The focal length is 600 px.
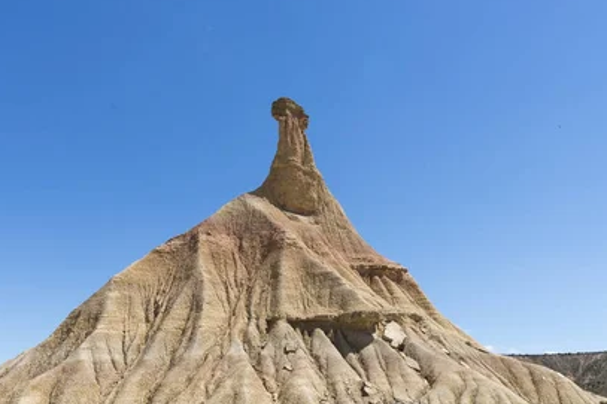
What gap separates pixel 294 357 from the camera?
1538 inches

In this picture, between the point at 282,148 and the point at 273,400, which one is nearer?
the point at 273,400

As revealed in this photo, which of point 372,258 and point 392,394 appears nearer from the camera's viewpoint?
point 392,394

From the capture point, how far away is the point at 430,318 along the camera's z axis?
1974 inches

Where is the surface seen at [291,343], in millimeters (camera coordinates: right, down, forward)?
(-821, 9779, 40444)

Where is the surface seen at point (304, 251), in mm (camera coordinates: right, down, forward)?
(118, 4201, 50076)

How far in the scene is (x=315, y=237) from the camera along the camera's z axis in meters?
54.2

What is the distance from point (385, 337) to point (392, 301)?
8064 mm

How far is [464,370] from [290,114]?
31.7 metres

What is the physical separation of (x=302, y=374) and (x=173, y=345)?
989cm

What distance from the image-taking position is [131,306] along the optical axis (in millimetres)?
44776

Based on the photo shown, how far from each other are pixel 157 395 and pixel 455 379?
1936cm

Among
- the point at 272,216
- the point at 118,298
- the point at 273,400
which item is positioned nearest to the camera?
the point at 273,400

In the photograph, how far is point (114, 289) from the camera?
4519 centimetres

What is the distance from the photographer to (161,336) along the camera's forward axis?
1623 inches

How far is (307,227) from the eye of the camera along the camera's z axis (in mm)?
55088

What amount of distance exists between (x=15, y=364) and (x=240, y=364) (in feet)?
55.5

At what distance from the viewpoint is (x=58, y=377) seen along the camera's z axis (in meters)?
36.8

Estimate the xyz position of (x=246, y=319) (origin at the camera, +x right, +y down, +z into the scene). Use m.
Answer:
(-4.21, 8.78, 43.64)

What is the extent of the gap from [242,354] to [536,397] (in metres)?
21.5

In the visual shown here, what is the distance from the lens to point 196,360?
38.5 m

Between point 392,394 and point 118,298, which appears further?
point 118,298

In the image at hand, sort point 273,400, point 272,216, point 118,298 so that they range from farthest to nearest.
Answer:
point 272,216
point 118,298
point 273,400
